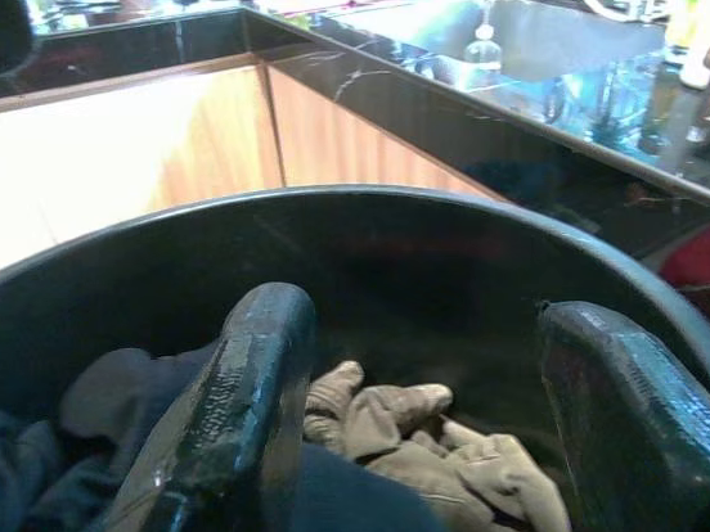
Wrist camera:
more distant: the steel sink seen at (544, 35) or the glossy black counter seen at (390, 59): the steel sink
depth of the point at (546, 289): 24.1 cm
nearer of the point at (665, 359) and the point at (436, 509): the point at (665, 359)
